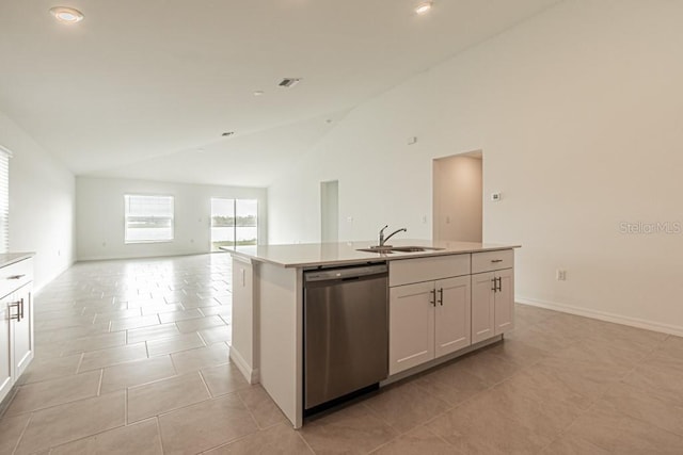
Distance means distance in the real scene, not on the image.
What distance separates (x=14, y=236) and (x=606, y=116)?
7230mm

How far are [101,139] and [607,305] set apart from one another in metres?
7.43

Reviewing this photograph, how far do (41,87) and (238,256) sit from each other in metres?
2.73

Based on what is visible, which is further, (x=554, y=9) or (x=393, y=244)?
(x=554, y=9)

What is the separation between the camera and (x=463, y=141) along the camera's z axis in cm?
488

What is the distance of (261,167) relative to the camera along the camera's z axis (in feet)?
32.4

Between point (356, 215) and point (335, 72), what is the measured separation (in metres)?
3.37

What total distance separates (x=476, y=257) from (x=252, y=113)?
4210 mm

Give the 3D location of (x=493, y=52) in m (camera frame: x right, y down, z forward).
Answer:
(2.11, -2.43, 4.47)

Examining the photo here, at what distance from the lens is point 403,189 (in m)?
5.88

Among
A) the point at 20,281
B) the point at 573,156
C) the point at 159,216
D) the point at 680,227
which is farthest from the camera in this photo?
the point at 159,216

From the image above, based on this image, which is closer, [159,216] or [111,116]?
[111,116]

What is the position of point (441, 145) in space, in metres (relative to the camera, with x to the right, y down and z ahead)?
(1.60, -1.32, 5.18)

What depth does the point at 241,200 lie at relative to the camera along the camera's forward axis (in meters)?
11.7

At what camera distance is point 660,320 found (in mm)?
3199

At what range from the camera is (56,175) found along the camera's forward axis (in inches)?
257

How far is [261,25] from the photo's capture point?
9.01 ft

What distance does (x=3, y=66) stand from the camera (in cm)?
262

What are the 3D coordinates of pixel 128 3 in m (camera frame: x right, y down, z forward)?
(-1.41, -1.49, 2.14)

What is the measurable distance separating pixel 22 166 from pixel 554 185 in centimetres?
709

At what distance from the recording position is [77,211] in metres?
8.88

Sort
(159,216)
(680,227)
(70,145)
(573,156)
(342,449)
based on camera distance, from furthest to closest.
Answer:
(159,216) → (70,145) → (573,156) → (680,227) → (342,449)

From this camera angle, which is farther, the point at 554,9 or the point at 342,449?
the point at 554,9
